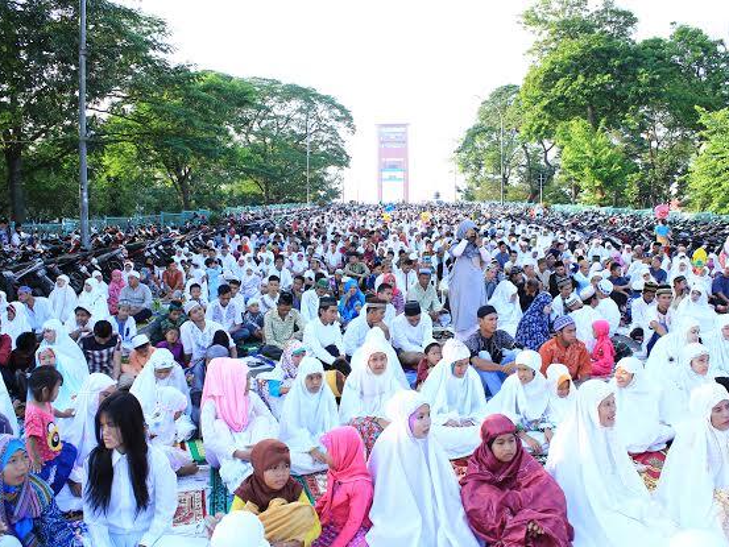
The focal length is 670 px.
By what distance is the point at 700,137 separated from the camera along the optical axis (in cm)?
3091

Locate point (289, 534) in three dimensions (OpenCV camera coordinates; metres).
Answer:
(-0.31, 1.08, 2.80)

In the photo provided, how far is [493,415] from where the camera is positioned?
10.3ft

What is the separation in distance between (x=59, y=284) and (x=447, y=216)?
75.2ft

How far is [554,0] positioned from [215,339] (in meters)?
34.4

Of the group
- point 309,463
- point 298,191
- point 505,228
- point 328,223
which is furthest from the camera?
point 298,191

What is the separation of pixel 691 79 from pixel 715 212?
1407 centimetres

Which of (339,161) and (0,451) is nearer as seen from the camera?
(0,451)

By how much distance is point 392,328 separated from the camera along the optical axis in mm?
6360

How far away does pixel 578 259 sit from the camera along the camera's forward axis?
10627 mm

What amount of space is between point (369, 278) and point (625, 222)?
45.2 ft

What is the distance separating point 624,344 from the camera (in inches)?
269

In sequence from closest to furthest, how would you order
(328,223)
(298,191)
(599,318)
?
(599,318) < (328,223) < (298,191)

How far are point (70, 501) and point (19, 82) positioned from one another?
13.9 meters

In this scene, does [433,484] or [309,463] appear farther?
[309,463]

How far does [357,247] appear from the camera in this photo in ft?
43.4

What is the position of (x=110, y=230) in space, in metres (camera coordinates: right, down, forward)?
(-6.21, -1.06, 16.43)

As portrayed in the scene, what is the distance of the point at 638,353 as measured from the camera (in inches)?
271

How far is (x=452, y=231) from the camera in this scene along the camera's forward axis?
1940 centimetres

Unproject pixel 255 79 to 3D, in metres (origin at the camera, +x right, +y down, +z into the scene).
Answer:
(-7.24, -12.83, 44.57)

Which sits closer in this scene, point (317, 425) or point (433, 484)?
point (433, 484)

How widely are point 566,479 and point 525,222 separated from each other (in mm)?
21628

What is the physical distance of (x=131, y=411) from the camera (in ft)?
9.24
